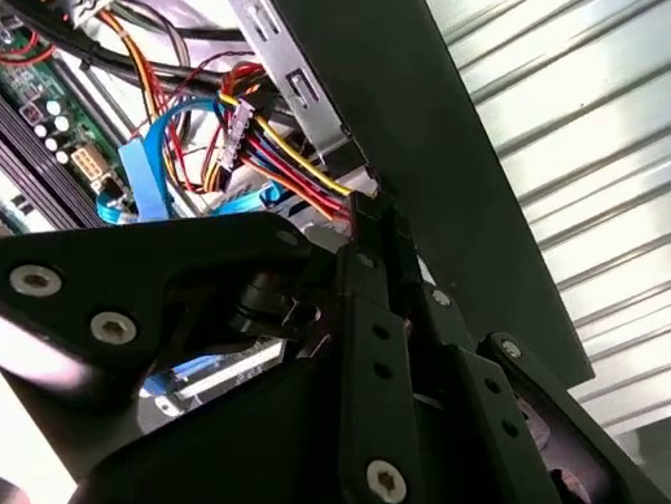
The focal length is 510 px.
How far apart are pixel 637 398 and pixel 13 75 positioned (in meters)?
0.525

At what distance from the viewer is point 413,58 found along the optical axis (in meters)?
0.146

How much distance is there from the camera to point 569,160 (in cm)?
34.1

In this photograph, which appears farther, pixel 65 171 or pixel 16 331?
pixel 65 171

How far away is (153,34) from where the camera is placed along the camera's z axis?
30.1 cm

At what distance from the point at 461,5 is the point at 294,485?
0.981ft

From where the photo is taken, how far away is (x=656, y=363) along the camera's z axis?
0.418 meters

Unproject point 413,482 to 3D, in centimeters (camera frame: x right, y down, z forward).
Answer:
(1.0, 3.0, 6.6)

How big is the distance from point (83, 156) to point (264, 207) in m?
0.136

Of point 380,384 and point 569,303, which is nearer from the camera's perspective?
point 380,384

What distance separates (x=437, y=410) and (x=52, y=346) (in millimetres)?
63

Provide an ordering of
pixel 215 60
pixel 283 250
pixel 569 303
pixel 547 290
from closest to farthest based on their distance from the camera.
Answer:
pixel 283 250
pixel 547 290
pixel 215 60
pixel 569 303

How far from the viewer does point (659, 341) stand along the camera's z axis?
40.8cm

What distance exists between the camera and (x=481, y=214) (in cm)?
16.8

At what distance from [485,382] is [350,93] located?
94mm

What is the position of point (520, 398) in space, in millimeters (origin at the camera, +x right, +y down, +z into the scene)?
(40, 32, 110)

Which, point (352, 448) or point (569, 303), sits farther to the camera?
point (569, 303)

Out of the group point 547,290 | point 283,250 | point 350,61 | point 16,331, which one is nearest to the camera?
point 16,331

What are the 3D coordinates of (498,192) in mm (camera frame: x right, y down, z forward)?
(52, -19, 165)

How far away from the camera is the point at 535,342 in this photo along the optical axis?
7.52 inches

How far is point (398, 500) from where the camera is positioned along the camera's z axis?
62 millimetres

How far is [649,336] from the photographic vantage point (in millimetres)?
406

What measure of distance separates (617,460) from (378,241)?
7.5cm
